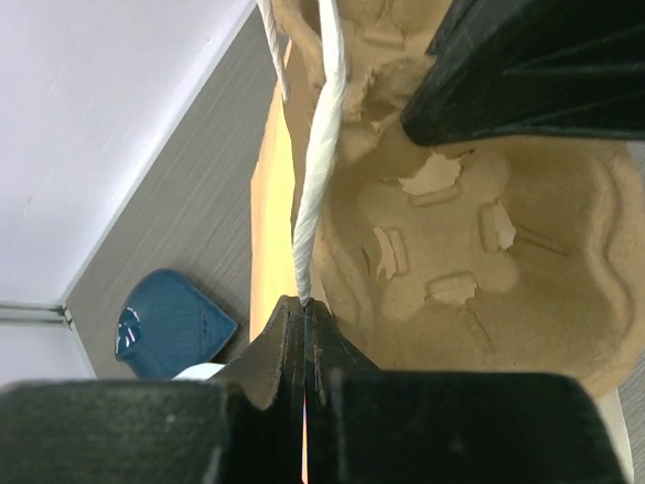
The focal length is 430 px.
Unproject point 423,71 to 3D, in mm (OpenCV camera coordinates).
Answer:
(26, -44, 113)

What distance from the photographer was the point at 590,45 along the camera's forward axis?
0.08m

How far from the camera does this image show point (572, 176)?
0.459ft

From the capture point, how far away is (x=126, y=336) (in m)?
0.56

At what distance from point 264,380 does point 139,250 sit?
611 millimetres

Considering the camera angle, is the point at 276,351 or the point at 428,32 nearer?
the point at 276,351

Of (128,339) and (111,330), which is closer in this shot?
(128,339)

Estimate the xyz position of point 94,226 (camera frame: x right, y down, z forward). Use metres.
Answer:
(-0.373, -0.025, 0.697)

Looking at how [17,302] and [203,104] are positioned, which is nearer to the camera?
[203,104]

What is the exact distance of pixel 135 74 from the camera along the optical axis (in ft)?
1.95

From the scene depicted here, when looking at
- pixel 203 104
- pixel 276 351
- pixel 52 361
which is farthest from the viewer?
pixel 52 361

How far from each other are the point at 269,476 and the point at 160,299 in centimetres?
52.7

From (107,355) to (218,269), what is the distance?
0.25 m

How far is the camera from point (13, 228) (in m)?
0.62

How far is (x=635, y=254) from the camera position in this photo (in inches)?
5.36

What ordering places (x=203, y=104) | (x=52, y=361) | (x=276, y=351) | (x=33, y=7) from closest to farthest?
(x=276, y=351) < (x=33, y=7) < (x=203, y=104) < (x=52, y=361)

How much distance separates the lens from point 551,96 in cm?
9.8

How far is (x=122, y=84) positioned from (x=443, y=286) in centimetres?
57.4

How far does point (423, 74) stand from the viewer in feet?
0.37

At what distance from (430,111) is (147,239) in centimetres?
58.8

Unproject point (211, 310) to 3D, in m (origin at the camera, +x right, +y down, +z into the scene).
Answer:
(-0.130, 0.080, 0.502)

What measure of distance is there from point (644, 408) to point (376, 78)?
1.046 feet

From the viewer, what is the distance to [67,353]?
711mm
